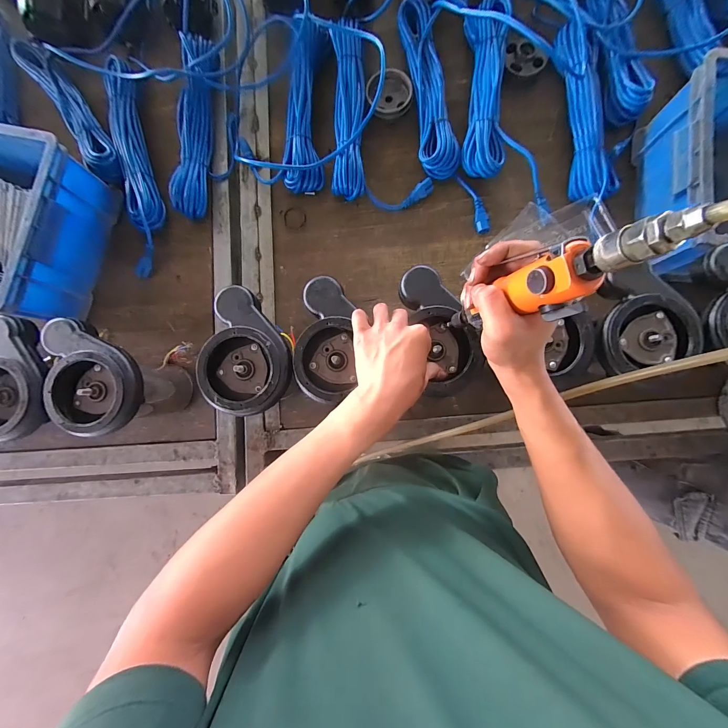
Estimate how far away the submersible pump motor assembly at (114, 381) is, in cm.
51.7
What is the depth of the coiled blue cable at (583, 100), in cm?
58.5
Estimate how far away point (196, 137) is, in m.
0.58
